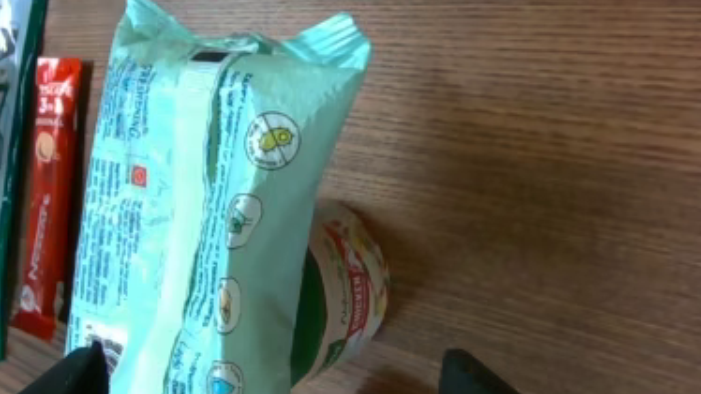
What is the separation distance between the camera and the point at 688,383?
0.206m

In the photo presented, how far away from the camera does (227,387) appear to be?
0.133 meters

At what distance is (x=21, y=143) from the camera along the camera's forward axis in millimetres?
330

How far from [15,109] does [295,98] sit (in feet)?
0.865

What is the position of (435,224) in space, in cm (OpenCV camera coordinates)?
(3.1, 1.0, 23.7)

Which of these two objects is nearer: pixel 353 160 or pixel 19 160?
pixel 353 160

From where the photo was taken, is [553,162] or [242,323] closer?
[242,323]

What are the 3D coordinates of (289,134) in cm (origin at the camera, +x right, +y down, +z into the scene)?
(-1.4, -1.4, 13.3)

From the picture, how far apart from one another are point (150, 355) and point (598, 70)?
0.169 metres

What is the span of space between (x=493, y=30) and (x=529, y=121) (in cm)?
3.6

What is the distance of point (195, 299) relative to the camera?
13.6 cm

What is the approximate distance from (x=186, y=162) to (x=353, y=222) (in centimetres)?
10.3

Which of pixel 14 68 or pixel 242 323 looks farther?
pixel 14 68

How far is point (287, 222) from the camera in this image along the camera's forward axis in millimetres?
139

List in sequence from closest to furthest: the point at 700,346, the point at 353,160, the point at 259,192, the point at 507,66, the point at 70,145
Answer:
the point at 259,192 < the point at 700,346 < the point at 507,66 < the point at 353,160 < the point at 70,145

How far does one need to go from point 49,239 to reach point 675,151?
287 mm

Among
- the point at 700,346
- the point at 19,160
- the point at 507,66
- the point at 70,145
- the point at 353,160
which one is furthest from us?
the point at 19,160

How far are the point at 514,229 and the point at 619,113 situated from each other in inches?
2.04

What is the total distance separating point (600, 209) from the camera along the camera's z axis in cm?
21.4

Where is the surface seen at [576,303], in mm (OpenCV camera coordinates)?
(75, 35, 218)

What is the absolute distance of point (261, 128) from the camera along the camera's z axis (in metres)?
0.130

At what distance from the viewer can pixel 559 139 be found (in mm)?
219

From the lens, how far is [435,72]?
0.235m
